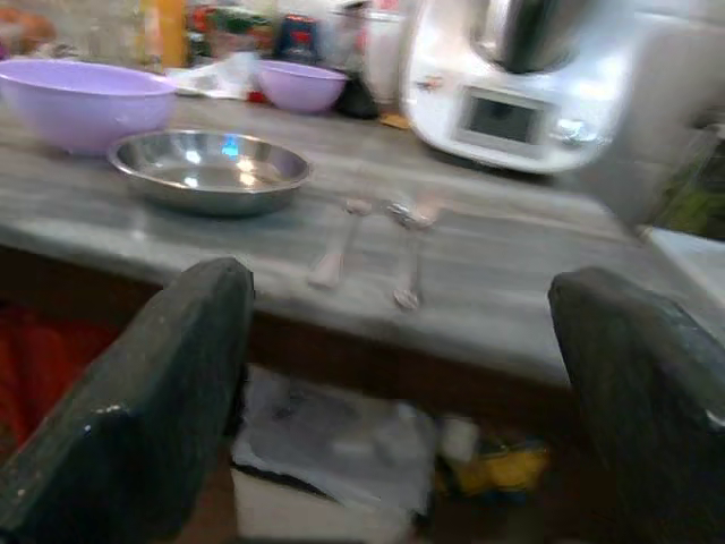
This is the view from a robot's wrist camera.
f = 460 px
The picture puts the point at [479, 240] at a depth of 0.403 m.
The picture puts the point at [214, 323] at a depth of 0.077 m.
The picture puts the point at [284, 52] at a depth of 0.849 m.
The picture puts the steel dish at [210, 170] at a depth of 0.419 m.
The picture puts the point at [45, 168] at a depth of 0.386 m.
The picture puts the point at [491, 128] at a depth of 0.626 m.
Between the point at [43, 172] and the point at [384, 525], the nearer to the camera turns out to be the point at [43, 172].
